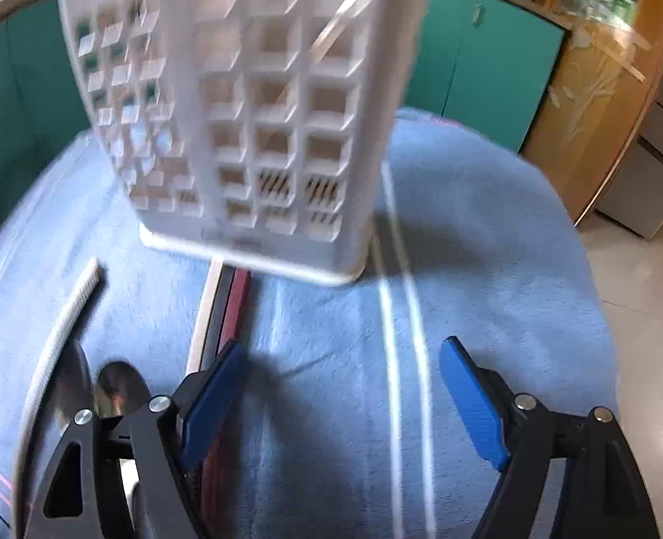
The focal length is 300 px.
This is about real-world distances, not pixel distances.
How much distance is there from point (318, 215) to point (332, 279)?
40 mm

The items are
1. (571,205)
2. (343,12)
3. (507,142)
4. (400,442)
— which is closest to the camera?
(343,12)

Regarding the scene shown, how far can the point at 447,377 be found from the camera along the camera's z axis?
0.347 ft

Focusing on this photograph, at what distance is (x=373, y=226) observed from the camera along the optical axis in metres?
0.179

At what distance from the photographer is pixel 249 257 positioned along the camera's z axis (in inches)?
6.23

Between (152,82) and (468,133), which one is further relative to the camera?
(468,133)

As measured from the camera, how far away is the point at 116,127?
101 millimetres

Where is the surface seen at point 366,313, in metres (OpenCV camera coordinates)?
(0.017, 0.021, 0.146)

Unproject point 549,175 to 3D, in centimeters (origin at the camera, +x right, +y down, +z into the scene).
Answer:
(85.0, -36.6, 90.5)

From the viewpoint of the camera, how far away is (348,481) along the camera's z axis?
0.100 m

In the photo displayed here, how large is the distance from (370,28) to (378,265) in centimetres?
12.0

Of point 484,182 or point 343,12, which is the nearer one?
point 343,12

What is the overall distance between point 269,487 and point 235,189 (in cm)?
12.7

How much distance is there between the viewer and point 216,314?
13.9 centimetres

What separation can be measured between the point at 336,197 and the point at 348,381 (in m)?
0.079

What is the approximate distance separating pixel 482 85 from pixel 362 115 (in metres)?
1.332

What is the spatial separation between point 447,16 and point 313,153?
49.56 inches

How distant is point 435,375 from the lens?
128mm

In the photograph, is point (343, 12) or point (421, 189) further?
point (421, 189)

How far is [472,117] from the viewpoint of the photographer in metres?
1.134

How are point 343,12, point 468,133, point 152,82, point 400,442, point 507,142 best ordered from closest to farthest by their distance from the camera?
point 343,12, point 152,82, point 400,442, point 468,133, point 507,142

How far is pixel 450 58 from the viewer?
945 millimetres

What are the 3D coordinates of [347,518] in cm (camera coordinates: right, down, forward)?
(0.5, 10.0, 9.0)
